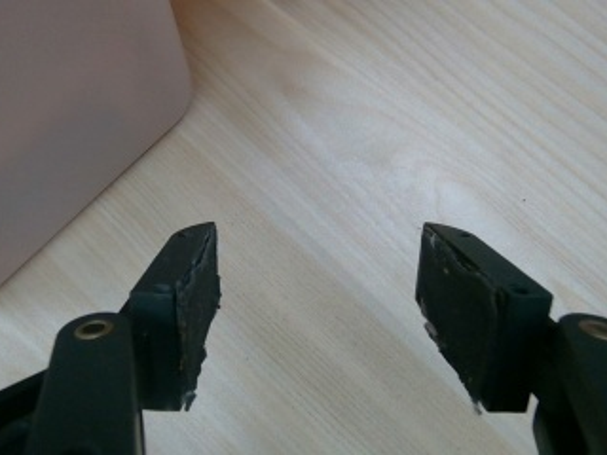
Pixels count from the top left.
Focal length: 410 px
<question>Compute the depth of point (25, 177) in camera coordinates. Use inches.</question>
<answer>It's 5.2in away.</answer>
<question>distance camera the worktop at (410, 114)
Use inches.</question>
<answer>It's about 8.0in away.</answer>
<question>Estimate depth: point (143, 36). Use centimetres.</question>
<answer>The camera is 13.0cm from point (143, 36).</answer>
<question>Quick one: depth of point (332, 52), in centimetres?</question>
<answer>Roughly 20.7cm from the viewpoint.</answer>
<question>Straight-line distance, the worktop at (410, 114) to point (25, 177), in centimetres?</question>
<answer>16.6cm</answer>
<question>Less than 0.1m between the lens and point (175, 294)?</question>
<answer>yes</answer>
